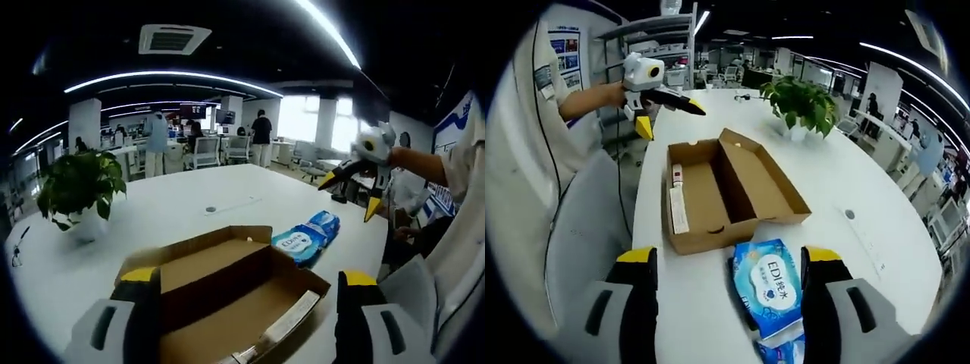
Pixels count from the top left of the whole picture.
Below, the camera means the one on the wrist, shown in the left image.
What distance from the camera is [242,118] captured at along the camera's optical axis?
19.851 ft

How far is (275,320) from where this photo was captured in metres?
0.233

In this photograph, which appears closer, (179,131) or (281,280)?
(281,280)

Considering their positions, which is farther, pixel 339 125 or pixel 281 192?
pixel 339 125

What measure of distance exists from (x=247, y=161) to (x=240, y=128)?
888 mm

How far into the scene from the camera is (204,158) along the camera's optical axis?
2587 millimetres

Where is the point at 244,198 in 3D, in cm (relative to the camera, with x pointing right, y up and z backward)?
(-2.2, -0.4, -71.8)

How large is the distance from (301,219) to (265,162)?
3.507m

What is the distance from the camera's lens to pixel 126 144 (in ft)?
11.814

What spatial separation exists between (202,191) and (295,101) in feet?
17.195

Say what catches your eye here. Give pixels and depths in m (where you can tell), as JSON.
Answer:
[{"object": "blue pack", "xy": [307, 236], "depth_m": 0.425}, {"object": "potted plant", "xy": [80, 186]}]

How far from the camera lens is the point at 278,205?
68.5 cm

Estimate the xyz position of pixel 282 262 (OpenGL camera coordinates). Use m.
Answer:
(0.066, -0.129, -0.298)

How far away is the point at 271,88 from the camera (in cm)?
434.6

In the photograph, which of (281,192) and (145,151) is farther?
(145,151)

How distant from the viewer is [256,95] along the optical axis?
5.225 meters

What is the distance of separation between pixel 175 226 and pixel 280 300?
389 millimetres

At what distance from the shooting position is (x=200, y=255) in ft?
1.149
